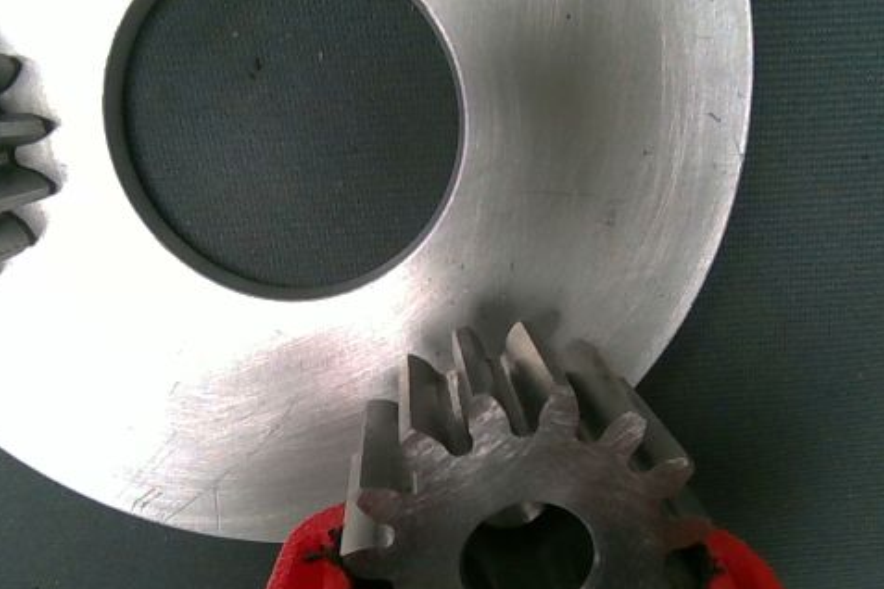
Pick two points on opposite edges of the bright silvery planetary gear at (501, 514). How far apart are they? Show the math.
Actual size ≈ 3.8 cm
Opposite edges: (356, 459), (665, 578)
Apparent size = √((665 - 356)² + (578 - 459)²) = 331 px
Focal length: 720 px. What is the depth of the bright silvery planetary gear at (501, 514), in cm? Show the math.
Depth = focal length · actual size / apparent size = 720 · 3.8 / 331 = 8.3 cm
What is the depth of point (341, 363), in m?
0.118
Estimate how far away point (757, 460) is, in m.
0.139
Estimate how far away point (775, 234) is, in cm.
12.3
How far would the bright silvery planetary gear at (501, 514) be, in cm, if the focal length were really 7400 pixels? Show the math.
Depth = focal length · actual size / apparent size = 7400 · 3.8 / 331 = 85.0 cm
